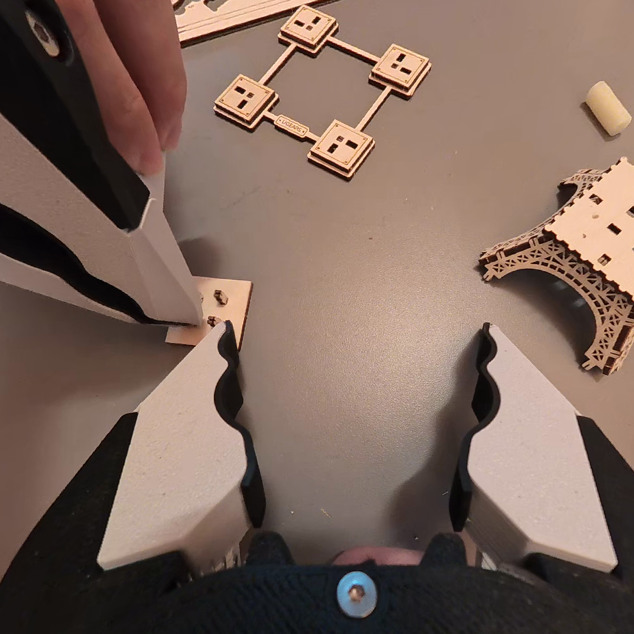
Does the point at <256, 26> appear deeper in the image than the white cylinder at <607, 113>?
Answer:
yes
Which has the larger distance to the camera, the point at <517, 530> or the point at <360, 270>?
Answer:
the point at <360, 270>
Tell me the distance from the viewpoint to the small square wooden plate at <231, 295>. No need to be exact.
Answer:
16 cm
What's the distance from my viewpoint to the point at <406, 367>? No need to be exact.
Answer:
14 cm
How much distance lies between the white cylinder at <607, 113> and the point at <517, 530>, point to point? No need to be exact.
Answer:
21 cm
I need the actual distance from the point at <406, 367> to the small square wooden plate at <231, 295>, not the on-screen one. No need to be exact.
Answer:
8 cm
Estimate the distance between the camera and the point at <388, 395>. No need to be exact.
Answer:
14 cm
